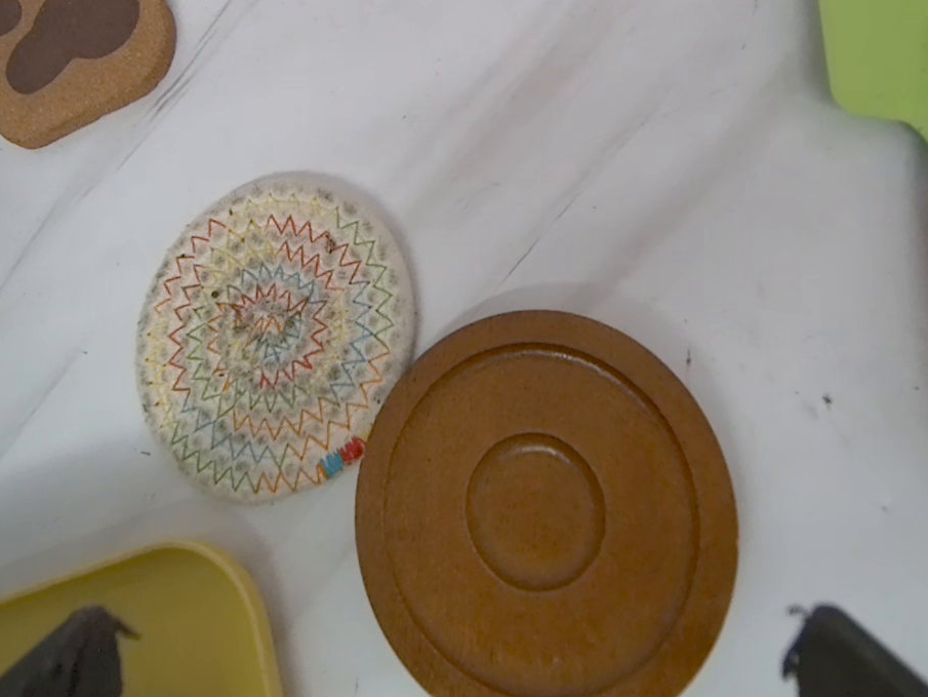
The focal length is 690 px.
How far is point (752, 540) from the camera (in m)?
0.191
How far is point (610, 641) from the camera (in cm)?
18.7
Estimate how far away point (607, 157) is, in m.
0.227
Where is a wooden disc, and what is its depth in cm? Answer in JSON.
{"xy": [545, 525], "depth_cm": 20.1}
